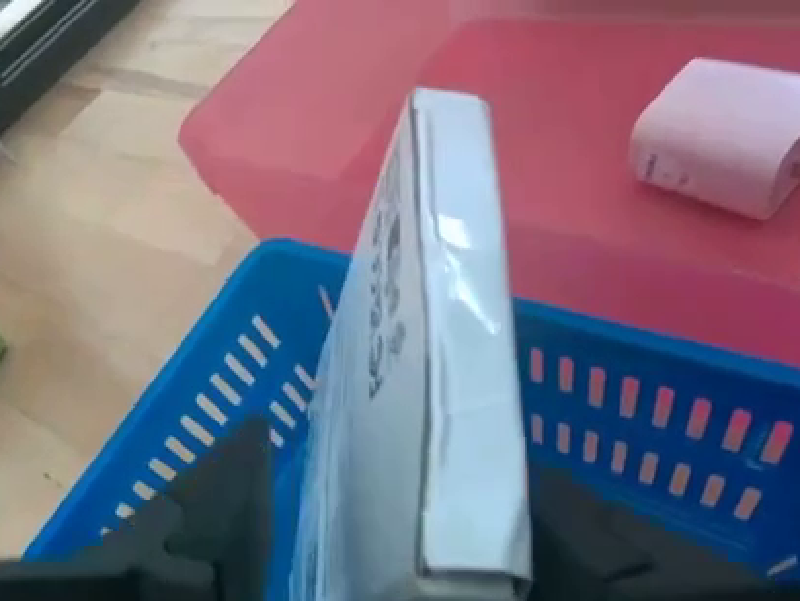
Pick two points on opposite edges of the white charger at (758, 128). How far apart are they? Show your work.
True size ≈ 4.5 cm
Opposite edges: (745, 215), (768, 68)
Apparent size = sqrt((768 - 745)^2 + (215 - 68)^2) = 149 px
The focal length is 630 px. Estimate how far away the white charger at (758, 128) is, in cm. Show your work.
Distance = focal length * true size / apparent size = 630 * 4.5 / 149 = 19.0 cm
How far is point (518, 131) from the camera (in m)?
0.256
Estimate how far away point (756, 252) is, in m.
0.191
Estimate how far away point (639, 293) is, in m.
0.136
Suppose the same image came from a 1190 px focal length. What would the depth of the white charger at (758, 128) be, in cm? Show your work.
Distance = focal length * true size / apparent size = 1190 * 4.5 / 149 = 35.9 cm
